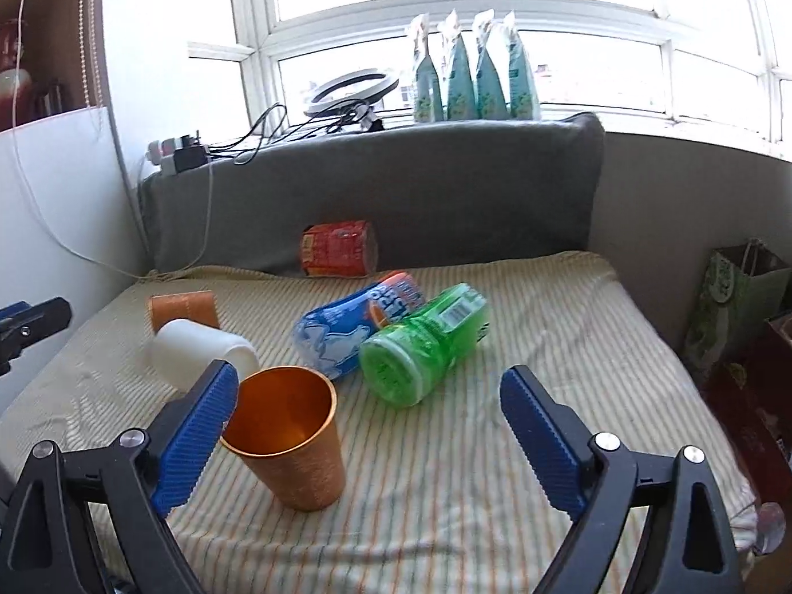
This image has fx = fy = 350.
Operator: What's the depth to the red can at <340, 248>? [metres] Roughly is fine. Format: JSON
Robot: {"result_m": 0.48}
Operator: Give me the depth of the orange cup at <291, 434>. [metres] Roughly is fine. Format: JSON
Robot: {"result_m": 0.23}
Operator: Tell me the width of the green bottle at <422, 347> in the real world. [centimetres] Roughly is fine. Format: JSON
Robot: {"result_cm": 6}
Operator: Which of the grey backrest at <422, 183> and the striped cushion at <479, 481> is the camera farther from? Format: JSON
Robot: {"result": "grey backrest"}
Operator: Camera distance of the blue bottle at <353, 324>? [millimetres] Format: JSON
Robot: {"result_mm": 306}
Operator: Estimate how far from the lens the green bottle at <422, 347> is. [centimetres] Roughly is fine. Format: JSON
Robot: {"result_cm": 26}
